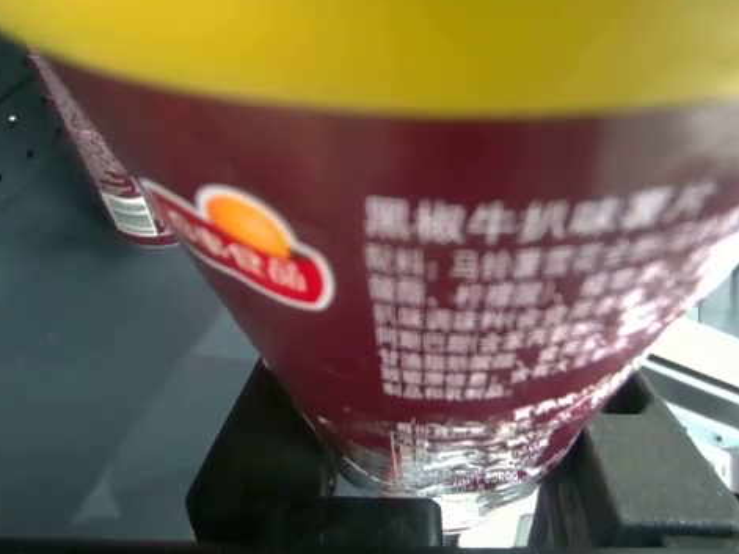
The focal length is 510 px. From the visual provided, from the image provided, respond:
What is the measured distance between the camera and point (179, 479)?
238 millimetres

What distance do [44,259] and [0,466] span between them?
11.3 cm

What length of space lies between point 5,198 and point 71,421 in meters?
0.150

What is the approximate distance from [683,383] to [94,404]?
0.372m

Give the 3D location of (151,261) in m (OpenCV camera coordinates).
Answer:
(-0.125, -0.009, 0.302)

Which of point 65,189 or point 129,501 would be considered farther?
point 65,189

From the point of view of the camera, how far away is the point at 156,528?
0.226 m

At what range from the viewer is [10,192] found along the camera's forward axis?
31.4 cm

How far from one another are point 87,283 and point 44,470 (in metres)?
0.099

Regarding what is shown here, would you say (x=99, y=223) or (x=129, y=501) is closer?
(x=129, y=501)

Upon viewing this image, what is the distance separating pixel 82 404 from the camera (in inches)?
9.94

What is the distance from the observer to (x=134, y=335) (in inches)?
10.82

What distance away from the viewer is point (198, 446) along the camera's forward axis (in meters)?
0.247

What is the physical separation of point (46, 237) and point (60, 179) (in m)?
0.046

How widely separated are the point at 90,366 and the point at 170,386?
1.63 inches

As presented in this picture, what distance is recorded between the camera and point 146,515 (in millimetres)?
228

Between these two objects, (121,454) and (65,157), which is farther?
(65,157)

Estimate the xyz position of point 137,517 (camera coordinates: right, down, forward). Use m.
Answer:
(-0.101, 0.105, 0.228)

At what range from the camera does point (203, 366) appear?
0.883 feet

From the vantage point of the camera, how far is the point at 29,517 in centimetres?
22.4

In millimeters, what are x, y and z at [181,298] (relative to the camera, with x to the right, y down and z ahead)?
(-104, 12, 290)
